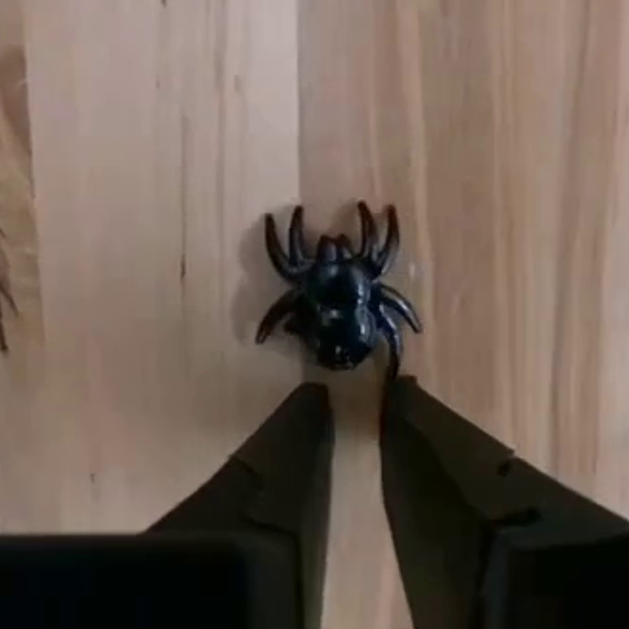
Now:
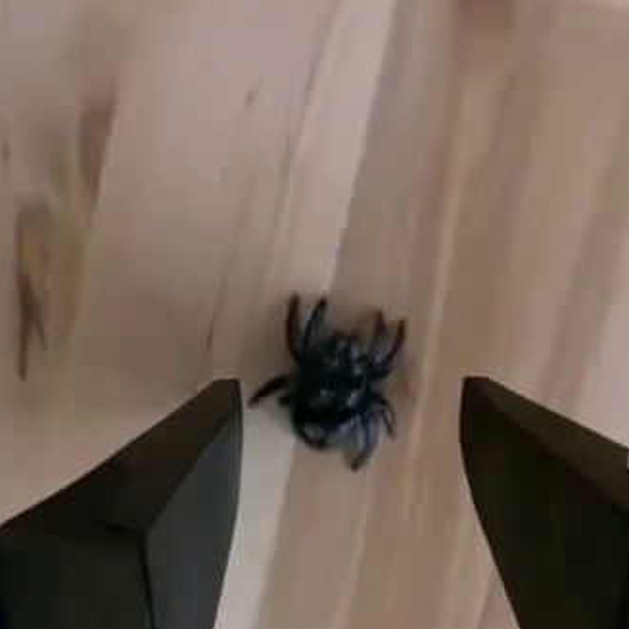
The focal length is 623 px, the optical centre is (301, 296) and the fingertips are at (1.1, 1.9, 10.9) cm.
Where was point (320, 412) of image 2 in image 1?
[334, 328]
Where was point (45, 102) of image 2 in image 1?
out of view
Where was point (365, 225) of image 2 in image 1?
[320, 117]
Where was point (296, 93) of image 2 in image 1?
out of view
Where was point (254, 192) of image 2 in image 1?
[191, 105]
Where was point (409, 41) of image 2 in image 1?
out of view
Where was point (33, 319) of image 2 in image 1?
out of view
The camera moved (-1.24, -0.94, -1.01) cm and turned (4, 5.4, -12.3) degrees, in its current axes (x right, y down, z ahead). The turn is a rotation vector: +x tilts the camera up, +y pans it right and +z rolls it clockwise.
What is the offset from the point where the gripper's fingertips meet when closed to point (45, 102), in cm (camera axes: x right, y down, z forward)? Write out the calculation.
Match in image 1: out of view, so can't triangulate
Depth by eye ~ 10.6 cm
Right of the camera = (x - centre x) * depth / focal length = (45 - 301) * 10.6 / 623 = -4.4 cm
Down from the camera = (y - centre y) * depth / focal length = (102 - 296) * 10.6 / 623 = -3.3 cm
From the fingertips = (right, down, depth) - fingertips = (-4.4, -3.3, 10.6) - (1.1, 1.9, 10.9) = (-5.5, -5.2, -0.3) cm
Is that point where the fingertips would close? no
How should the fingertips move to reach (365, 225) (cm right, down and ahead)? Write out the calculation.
Match in image 1: (320, 117)
Lens distortion: small
Corrected for the turn = (320, 117) rotated by (-4, -5.4, 12.3) degrees = (294, 165)
Disparity in x = 294 - 365 = -71 px
Pixels from centre = 294 - 301 = -7 px
Depth = (focal length * move right - pixels from centre * move ahead) / disparity = (623 * (-1.24) - (-7) * (-1.01)) / (-71) = (-772.52 - 7.07) / (-71) = -779.59 / (-71) = 11.0 cm
Right of the camera = (x - centre x) * depth / focal length = (365 - 301) * 11.0 / 623 = 1.1 cm
Down from the camera = (y - centre y) * depth / focal length = (225 - 296) * 11.0 / 623 = -1.3 cm
From the fingertips = (right, down, depth) - fingertips = (1.1, -1.3, 11.0) - (1.1, 1.9, 10.9) = (0.0, -3.2, 0.1) cm
Is that point where the fingertips would close? no
